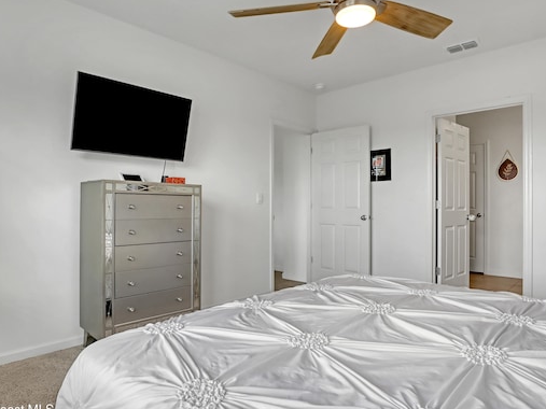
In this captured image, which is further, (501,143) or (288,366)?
(501,143)

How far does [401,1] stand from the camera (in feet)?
9.35

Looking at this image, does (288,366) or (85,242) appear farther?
(85,242)

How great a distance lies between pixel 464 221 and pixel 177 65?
12.6 feet

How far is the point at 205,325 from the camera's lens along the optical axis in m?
1.42

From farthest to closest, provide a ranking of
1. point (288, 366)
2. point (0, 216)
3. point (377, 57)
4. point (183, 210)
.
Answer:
1. point (377, 57)
2. point (183, 210)
3. point (0, 216)
4. point (288, 366)

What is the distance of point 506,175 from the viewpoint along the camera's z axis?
5.82 metres

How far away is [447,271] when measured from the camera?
171 inches

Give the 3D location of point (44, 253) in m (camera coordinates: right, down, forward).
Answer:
(-1.67, 0.36, 2.63)

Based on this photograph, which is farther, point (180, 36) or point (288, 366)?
point (180, 36)

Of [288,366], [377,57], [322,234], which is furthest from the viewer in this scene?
[322,234]

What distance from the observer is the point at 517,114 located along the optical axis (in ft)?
18.8

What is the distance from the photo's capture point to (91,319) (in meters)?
2.66

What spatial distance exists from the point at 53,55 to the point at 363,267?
383cm

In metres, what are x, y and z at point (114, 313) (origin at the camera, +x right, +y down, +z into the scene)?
(-1.12, 0.77, 2.57)

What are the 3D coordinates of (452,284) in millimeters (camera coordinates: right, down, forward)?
(2048, 917, 4405)

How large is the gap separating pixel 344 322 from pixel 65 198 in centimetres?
228

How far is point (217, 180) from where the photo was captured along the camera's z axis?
3855 millimetres

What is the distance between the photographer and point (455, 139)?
4.56 m

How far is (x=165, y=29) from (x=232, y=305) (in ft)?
8.60

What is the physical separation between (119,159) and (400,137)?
3.15 m

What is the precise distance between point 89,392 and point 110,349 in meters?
0.16

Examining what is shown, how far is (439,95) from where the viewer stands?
4178mm
